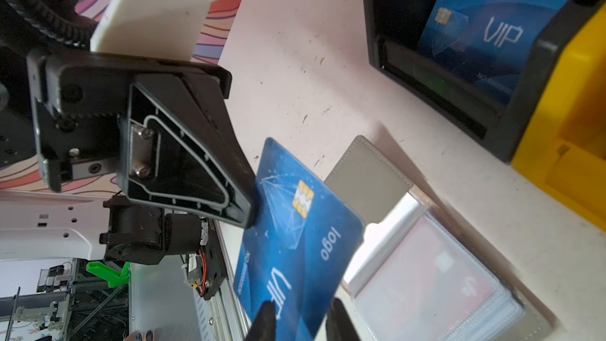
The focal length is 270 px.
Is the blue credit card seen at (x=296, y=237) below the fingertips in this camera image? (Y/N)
N.
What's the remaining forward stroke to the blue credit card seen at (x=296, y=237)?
Still 20 millimeters.
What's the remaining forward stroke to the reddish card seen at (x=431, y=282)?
Still 65 millimeters.
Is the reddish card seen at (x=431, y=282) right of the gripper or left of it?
Should be right.
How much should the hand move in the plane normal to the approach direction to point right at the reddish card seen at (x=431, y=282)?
Shift 88 millimeters right and 65 millimeters down.
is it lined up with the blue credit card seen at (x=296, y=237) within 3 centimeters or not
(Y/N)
Y
